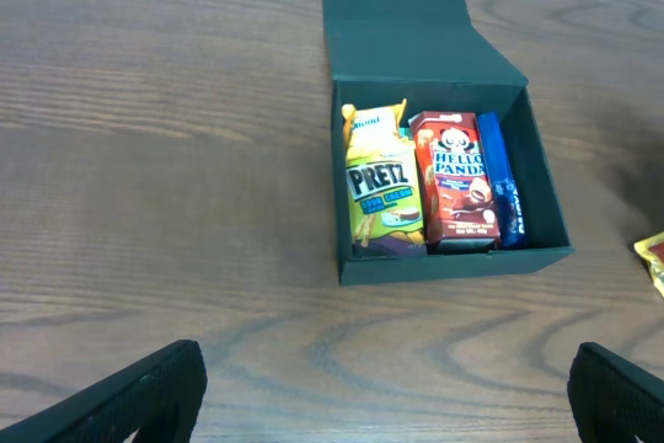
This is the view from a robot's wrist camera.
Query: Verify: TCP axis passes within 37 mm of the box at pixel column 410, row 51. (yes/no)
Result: No
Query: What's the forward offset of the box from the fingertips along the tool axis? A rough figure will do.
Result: 413 mm
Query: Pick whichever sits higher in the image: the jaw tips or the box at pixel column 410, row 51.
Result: The box at pixel column 410, row 51
